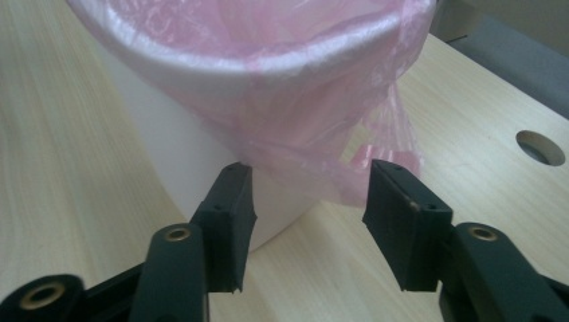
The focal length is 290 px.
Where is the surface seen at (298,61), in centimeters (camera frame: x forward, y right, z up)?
(6.6, 0.3, 2.3)

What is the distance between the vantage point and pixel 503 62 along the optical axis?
1.662 meters

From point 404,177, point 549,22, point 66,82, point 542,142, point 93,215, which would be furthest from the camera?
point 549,22

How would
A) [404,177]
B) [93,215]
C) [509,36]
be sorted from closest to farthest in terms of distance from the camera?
[404,177] < [93,215] < [509,36]

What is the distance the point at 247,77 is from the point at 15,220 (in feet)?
0.736

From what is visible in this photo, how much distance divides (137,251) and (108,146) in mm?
99

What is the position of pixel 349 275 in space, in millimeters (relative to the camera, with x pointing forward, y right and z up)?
(202, 45, -80)

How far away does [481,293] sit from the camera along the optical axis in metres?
0.054

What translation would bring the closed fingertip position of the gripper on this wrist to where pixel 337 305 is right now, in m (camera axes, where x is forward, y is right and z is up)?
(0.076, 0.026, -0.087)

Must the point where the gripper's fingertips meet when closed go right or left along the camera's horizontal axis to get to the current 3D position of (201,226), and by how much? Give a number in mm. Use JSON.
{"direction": "left", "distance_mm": 29}

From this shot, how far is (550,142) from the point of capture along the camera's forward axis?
32.1 cm

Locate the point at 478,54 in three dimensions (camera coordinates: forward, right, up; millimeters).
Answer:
(1677, 1127, 618)

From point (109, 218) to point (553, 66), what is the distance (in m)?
2.350

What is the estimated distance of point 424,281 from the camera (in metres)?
0.076

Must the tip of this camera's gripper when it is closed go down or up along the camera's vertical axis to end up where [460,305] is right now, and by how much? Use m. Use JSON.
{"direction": "down", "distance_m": 0.026}

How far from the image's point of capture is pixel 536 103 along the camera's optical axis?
0.361 meters

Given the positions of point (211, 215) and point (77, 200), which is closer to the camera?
point (211, 215)

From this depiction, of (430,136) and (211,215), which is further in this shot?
(430,136)

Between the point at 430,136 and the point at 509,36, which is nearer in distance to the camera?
the point at 430,136

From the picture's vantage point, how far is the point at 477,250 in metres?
0.061

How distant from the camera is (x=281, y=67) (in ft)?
0.214

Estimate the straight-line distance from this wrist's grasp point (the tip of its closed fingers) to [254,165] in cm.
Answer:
2.3

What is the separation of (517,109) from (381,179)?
36.5 centimetres

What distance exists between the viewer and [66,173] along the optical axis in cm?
22.2

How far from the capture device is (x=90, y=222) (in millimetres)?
201

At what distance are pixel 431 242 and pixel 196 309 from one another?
0.057 m
